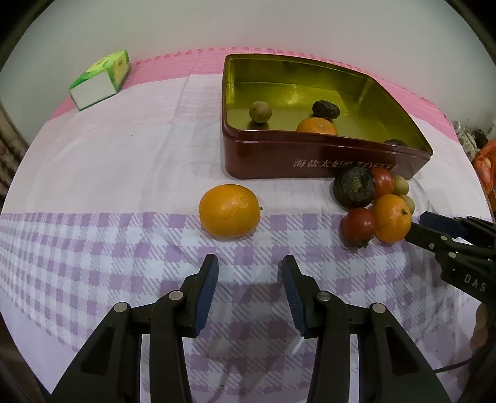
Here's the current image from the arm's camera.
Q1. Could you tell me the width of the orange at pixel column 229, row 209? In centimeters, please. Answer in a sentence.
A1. Width-wise, the orange at pixel column 229, row 209 comes in at 4.0 cm.

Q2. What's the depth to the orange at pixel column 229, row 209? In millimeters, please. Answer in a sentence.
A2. From where the picture was taken, the orange at pixel column 229, row 209 is about 116 mm away.

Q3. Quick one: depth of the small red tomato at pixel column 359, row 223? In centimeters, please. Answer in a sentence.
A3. The camera is separated from the small red tomato at pixel column 359, row 223 by 12.4 cm.

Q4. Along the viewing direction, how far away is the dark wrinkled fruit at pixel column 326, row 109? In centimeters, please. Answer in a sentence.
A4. From the viewpoint of this photo, the dark wrinkled fruit at pixel column 326, row 109 is 18.2 cm away.

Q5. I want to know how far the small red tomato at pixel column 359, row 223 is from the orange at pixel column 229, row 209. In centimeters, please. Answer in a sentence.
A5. A string stretched from the small red tomato at pixel column 359, row 223 to the orange at pixel column 229, row 209 would measure 9.4 cm.

